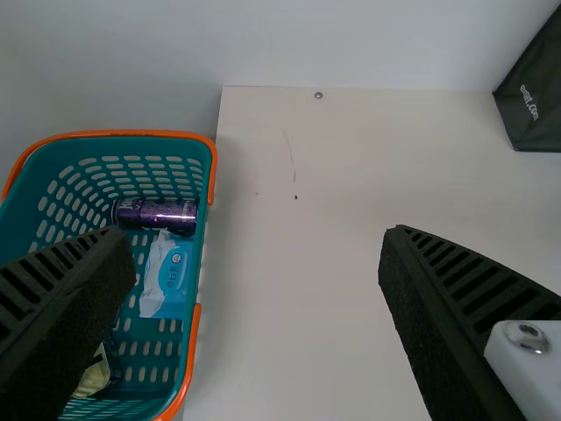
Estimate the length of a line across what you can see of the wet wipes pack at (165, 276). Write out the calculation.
Actual size ≈ 13.7 cm
Edges: (160, 317), (171, 234)
Size in the image = sqrt((171 - 160)^2 + (317 - 234)^2) = 84 px
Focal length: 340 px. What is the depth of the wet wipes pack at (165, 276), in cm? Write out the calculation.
Distance from the camera = focal length * actual size / size in the image = 340 * 13.7 / 84 = 55.5 cm
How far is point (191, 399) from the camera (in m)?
0.386
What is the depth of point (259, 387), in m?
0.392
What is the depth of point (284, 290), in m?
0.443
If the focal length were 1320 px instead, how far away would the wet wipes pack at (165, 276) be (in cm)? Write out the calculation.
Distance from the camera = focal length * actual size / size in the image = 1320 * 13.7 / 84 = 215.3 cm
